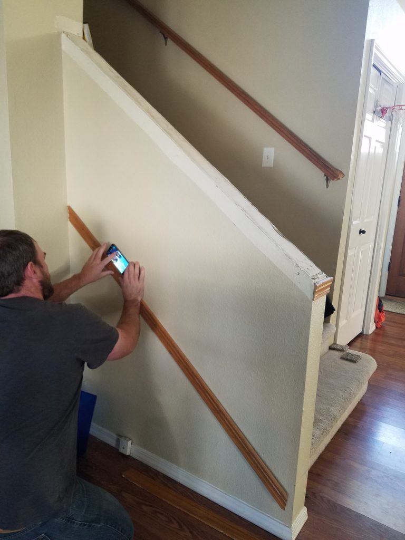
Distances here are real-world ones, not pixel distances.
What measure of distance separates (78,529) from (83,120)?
4.82 feet

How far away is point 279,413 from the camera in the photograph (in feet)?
4.74

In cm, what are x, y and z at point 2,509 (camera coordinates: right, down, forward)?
(-51, 61, 107)

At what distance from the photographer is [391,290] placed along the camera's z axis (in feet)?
15.3

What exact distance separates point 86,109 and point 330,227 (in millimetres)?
1560

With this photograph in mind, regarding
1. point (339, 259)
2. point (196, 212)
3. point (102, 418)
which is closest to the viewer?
point (196, 212)

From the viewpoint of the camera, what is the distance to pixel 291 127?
2572 mm

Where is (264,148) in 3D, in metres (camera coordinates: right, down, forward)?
(0.39, -0.77, 2.66)

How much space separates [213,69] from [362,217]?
1.42 m

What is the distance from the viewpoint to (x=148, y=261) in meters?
1.68

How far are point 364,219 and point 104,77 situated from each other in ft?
6.86

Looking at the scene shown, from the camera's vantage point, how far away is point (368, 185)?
296 cm

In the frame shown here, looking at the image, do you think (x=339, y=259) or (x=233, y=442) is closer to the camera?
(x=233, y=442)

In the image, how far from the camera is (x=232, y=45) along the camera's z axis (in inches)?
105

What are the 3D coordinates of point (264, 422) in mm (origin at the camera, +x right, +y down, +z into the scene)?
(221, 540, 1484)

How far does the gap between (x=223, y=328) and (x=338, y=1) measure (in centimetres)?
199

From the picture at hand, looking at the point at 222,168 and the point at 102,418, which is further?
the point at 222,168

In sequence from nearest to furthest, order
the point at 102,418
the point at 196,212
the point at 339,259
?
the point at 196,212, the point at 102,418, the point at 339,259

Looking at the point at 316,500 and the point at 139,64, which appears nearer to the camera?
the point at 316,500

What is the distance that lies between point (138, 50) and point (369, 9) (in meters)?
1.54

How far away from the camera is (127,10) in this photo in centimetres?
293

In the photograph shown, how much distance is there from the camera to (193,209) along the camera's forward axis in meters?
1.51

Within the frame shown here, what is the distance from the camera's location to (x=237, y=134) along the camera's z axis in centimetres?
275
